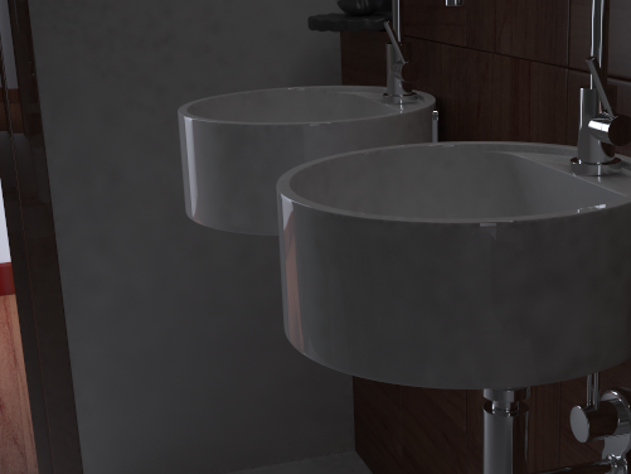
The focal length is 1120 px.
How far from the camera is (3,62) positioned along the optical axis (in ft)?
6.94

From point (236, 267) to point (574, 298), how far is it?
1344 millimetres

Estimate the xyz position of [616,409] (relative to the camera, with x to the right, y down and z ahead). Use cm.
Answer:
(36, 21, 134)

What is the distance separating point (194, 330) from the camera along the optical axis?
2349mm

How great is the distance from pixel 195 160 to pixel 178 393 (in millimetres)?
798

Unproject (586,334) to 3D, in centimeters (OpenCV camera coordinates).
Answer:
(26, 9, 108)

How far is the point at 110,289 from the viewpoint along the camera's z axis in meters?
2.28

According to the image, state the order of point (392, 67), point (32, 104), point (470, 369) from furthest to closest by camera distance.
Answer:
point (32, 104) → point (392, 67) → point (470, 369)

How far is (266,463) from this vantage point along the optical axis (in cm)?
247

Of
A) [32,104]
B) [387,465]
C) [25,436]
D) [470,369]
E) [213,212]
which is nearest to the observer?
[470,369]

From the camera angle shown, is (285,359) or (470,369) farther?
(285,359)

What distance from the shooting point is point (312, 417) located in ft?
8.12

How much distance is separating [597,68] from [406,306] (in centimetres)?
34

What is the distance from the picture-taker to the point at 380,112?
185 centimetres

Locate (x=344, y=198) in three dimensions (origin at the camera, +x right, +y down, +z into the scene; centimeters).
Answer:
(4, -5, 138)

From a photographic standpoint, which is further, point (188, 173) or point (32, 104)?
point (32, 104)

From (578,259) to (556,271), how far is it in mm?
26

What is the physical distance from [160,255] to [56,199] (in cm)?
24

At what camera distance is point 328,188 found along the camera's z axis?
135 centimetres

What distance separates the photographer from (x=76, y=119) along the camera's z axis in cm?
218

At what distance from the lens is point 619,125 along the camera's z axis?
1.20m

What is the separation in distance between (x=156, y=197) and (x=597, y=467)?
46.3 inches

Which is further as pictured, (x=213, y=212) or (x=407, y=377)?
(x=213, y=212)
